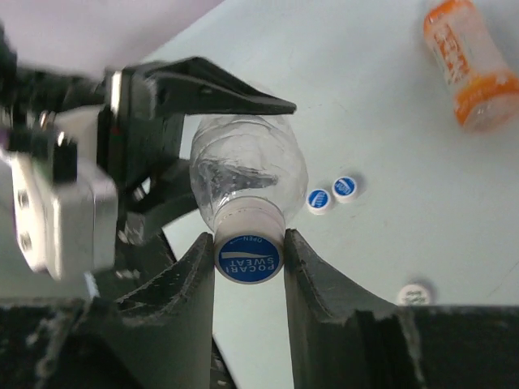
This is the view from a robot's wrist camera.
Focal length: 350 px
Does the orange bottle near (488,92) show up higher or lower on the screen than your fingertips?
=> Higher
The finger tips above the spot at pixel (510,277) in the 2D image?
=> Yes
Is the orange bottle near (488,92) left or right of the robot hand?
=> Right
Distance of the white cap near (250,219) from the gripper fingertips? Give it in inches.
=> 0.5 inches
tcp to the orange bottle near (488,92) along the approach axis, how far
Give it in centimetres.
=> 23.1 centimetres
